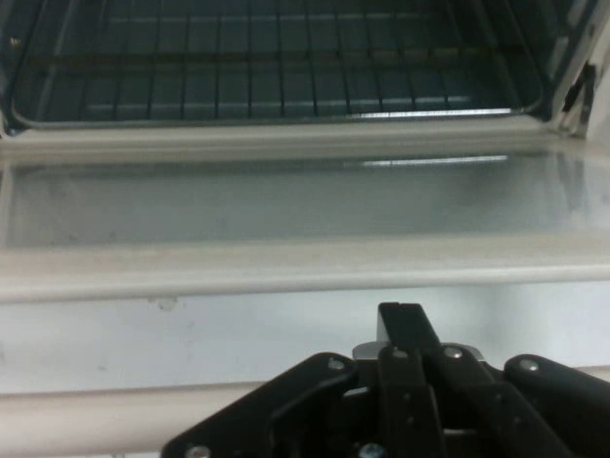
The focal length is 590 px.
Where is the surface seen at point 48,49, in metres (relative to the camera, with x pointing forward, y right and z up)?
(0.471, -0.202, 0.142)

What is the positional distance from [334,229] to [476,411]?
275mm

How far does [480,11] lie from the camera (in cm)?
49.8

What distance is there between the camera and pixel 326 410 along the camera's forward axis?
0.129 meters

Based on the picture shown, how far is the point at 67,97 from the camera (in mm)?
457

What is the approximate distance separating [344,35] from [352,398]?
422mm

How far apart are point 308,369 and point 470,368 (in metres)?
0.036

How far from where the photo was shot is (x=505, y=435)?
10.2 cm

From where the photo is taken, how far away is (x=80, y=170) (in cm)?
41.1

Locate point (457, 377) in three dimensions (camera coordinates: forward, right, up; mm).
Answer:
(127, 32, -32)

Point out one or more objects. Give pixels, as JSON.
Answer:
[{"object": "handle bar", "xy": [108, 417]}, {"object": "dark wire racks", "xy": [275, 64]}]

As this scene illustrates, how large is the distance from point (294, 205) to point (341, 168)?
45mm

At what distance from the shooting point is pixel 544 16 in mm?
411

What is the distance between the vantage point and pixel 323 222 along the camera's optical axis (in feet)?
1.267

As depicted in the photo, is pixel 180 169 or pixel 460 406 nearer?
pixel 460 406

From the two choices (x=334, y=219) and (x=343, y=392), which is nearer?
(x=343, y=392)

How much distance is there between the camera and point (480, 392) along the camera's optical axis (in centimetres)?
11.6

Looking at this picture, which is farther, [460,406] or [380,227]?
[380,227]
